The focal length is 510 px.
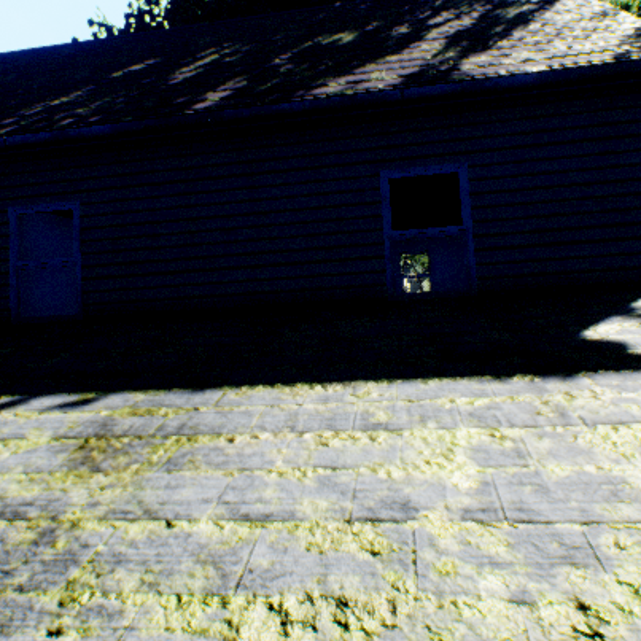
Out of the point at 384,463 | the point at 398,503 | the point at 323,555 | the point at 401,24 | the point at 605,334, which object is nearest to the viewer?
the point at 323,555

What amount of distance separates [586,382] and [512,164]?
3.55 meters

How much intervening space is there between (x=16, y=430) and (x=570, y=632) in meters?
3.08

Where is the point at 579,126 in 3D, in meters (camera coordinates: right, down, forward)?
(2.99, -2.25, 5.61)

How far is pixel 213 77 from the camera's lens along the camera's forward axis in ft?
24.2

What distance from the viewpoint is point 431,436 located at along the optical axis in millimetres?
2575

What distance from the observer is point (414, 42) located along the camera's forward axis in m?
7.28

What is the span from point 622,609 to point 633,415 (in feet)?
4.48

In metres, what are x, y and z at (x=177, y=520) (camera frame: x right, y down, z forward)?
(-0.56, 0.78, 2.11)

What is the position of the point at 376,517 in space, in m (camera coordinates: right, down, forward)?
(0.21, 0.73, 1.99)

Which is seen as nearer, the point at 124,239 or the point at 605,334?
the point at 605,334

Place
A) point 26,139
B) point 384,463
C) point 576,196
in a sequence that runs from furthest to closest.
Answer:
point 26,139, point 576,196, point 384,463

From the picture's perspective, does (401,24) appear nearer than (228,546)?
No

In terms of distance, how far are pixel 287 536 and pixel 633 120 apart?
5978 millimetres

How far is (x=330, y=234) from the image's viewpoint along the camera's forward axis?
615 centimetres

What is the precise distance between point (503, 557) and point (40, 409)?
10.0ft

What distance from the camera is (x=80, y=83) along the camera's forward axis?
27.6 feet

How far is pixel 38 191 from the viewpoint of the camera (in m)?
6.79

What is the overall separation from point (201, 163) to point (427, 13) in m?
5.62

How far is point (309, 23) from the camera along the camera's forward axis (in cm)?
981

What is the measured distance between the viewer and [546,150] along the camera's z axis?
5.68 metres

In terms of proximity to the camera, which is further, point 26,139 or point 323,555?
point 26,139

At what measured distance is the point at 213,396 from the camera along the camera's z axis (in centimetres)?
343
